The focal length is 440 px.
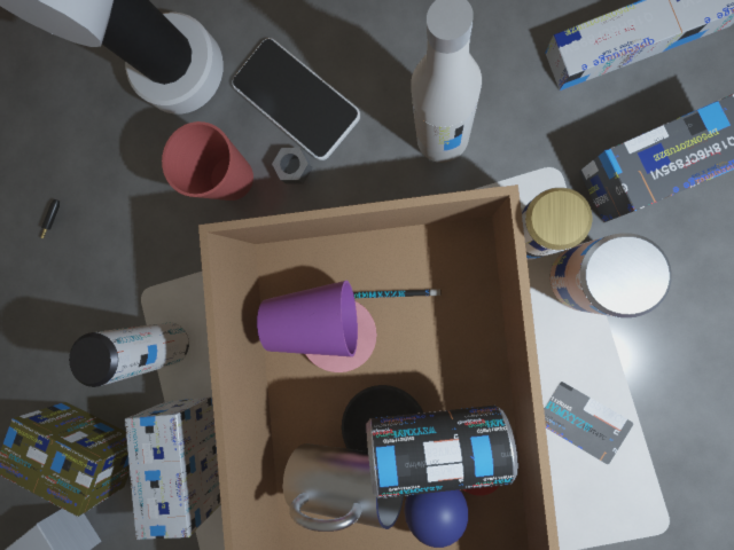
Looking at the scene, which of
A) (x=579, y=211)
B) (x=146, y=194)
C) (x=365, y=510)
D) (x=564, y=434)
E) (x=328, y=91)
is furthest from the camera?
(x=146, y=194)

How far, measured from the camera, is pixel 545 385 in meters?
0.49

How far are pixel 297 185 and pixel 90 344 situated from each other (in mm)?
279

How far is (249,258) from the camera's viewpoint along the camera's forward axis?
0.52 meters

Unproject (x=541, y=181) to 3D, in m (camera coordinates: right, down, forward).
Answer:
(0.197, -0.105, 0.498)

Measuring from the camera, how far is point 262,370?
0.52 m

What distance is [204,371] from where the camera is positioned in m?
0.55

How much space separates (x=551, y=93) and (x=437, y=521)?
47.4 cm

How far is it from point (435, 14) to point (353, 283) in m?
0.30

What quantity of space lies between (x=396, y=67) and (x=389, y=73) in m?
0.01

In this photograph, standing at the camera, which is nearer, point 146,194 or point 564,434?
point 564,434

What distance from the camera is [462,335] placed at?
1.652 feet

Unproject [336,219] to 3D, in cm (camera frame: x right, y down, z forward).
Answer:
(-2.9, -5.3, 42.5)

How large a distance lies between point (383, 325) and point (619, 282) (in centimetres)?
24.6

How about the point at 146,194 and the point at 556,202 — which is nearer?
the point at 556,202

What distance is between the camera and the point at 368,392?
498mm

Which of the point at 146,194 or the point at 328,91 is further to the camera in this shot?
the point at 146,194

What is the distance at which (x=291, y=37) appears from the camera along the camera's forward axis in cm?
54.8

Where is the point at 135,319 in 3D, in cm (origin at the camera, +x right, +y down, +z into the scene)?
(-29.6, 5.7, 56.8)

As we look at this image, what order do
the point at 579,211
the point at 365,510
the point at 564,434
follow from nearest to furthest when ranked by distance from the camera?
the point at 579,211 → the point at 365,510 → the point at 564,434

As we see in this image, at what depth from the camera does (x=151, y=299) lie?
0.56 m

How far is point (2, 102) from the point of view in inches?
23.92

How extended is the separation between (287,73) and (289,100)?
33 millimetres
